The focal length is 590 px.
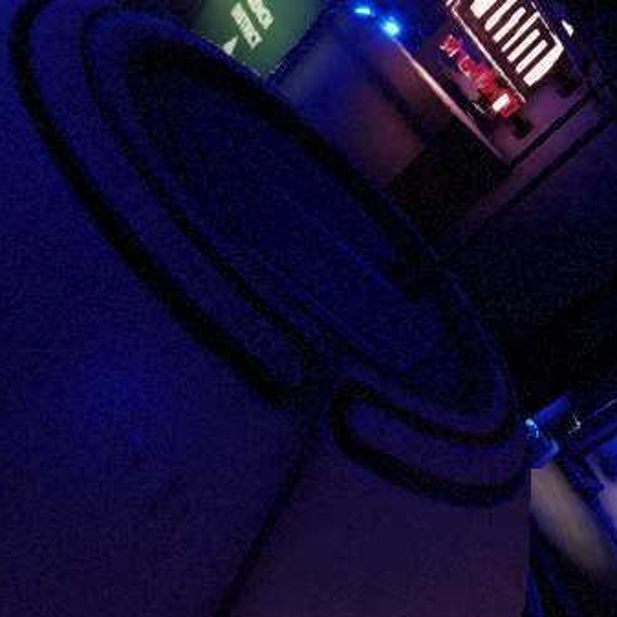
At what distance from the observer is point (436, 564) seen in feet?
8.44

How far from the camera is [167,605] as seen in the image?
1884mm

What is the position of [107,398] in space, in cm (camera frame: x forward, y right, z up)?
(198, -69, -31)

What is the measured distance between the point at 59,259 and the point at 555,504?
20.4 metres

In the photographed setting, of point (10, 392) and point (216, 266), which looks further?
point (216, 266)

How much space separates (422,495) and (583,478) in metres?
22.3

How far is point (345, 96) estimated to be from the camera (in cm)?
1864

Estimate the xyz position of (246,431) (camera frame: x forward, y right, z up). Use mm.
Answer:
(2135, -231, -460)

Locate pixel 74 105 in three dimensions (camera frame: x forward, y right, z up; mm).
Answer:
(2525, -986, 843)

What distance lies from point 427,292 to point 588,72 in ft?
42.8

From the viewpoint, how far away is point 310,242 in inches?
147

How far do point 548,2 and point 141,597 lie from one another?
1474cm

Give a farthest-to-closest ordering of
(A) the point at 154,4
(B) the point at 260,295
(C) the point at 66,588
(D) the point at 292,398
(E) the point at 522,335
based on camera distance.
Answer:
(A) the point at 154,4
(E) the point at 522,335
(B) the point at 260,295
(D) the point at 292,398
(C) the point at 66,588

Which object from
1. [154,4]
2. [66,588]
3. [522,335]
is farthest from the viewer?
[154,4]

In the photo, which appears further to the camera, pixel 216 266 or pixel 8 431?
pixel 216 266

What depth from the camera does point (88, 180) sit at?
2.31 m

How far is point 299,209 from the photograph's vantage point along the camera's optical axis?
4005 mm

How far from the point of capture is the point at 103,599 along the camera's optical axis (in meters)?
1.81

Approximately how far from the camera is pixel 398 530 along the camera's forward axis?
7.98ft

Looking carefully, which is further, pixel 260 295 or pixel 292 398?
pixel 260 295

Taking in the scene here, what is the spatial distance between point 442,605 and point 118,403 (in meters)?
1.75

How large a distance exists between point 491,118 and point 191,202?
1574 centimetres

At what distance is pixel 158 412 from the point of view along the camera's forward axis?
2022mm
